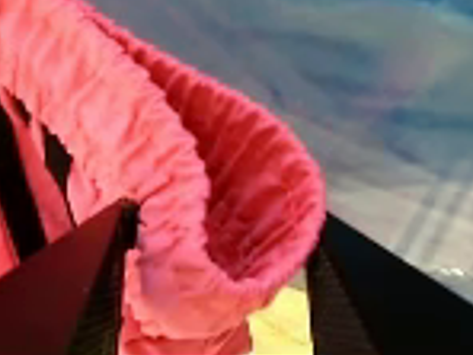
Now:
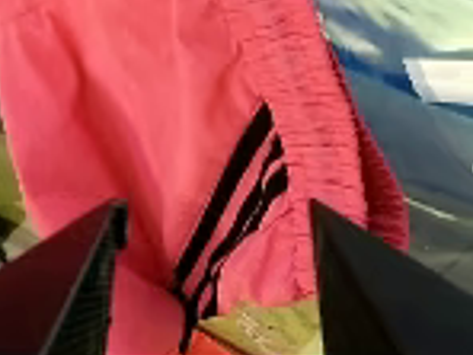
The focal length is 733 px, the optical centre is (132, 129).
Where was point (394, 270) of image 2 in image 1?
on the gripper
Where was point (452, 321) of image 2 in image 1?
on the gripper
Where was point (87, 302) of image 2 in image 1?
on the gripper
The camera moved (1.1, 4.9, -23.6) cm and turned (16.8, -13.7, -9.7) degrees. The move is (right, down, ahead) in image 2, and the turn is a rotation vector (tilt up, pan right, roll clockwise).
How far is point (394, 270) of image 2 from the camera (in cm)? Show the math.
Same point in image 1: it moves with the camera, so can't triangulate
Depth by eye ~ 12.6 cm
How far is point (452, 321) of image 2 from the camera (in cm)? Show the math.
Same point in image 1: it moves with the camera, so can't triangulate
Depth by eye ~ 10.7 cm
